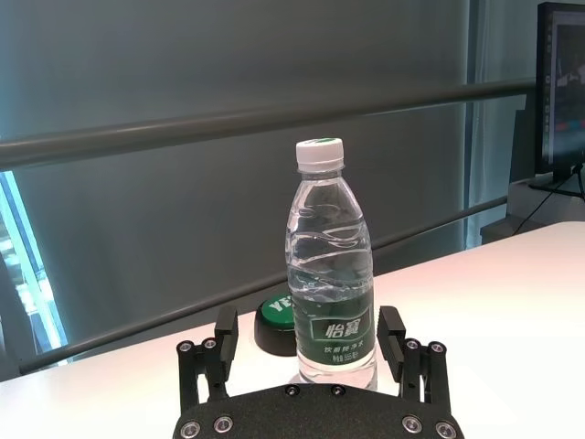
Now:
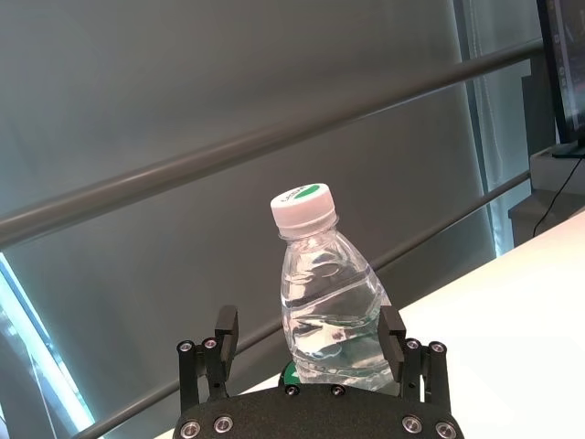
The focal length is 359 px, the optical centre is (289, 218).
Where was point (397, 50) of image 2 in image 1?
[409, 62]
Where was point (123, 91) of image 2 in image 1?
[154, 48]
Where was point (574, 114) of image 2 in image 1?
[550, 150]
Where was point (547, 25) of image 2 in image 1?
[542, 65]
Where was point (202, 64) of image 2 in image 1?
[230, 37]
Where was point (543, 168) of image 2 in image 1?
[518, 195]
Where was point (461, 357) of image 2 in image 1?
[411, 316]
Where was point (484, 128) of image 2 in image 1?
[475, 150]
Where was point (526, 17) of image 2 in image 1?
[532, 56]
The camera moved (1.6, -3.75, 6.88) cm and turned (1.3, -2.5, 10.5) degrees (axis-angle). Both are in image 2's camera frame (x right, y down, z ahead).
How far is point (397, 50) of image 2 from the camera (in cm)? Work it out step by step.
Same point in image 1: (409, 62)
Lens distortion: small
Corrected for the turn = (409, 62) rotated by (-1.3, 2.5, -10.5) degrees = (395, 49)
Shift in x = 395 - 397 = -2 px, too small to triangulate
Depth ≈ 104.1 cm
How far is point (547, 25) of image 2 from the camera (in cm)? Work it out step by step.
Same point in image 1: (542, 65)
Lens distortion: small
Corrected for the turn = (542, 65) rotated by (-1.3, 2.5, -10.5) degrees = (531, 24)
Shift in x = 531 - 547 = -16 px
Pixels from centre = 531 - 289 = 242 px
Depth = (focal length × move right - pixels from centre × move ahead) / shift = (359 × 1.6 - 242 × 6.88) / (-16) = (574.4 - 1664.96) / (-16) = -1090.56 / (-16) = 68.2 cm
